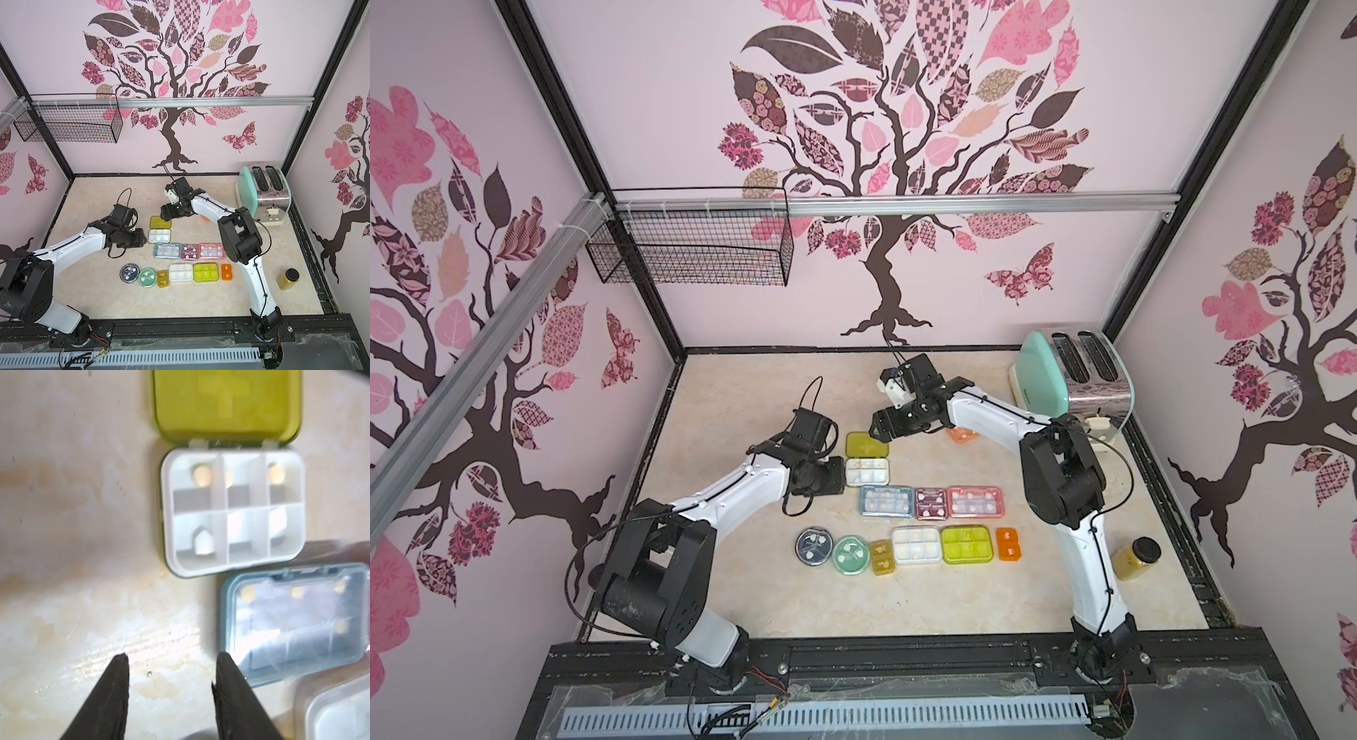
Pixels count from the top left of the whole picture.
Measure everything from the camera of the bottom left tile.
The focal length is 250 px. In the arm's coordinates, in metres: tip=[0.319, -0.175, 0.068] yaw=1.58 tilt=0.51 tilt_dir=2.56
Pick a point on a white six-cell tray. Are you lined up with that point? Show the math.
White six-cell tray: at (233, 511)
Going straight down, the gripper lands at: (137, 616)
Error right in the picture: about 0.061 m
Error up in the picture: about 0.058 m
Picture right, in the arm's axes = (cos(yaw), sin(yaw)) = (cos(1.58), sin(1.58)) = (-0.009, 1.000)
Picture up, in the arm's axes = (-sin(yaw), cos(yaw)) = (-1.000, -0.009)
Move = error right * picture right + error up * picture up = 0.061 * (-0.009, 1.000) + 0.058 * (-1.000, -0.009) = (-0.059, 0.060) m
Goal = tip + move = (0.319, -0.175) + (-0.059, 0.060) = (0.260, -0.115) m
Length of the move = sqrt((-0.059)^2 + 0.060^2) = 0.084 m
Lined up (within 0.02 m)? 0.084 >= 0.02, so no
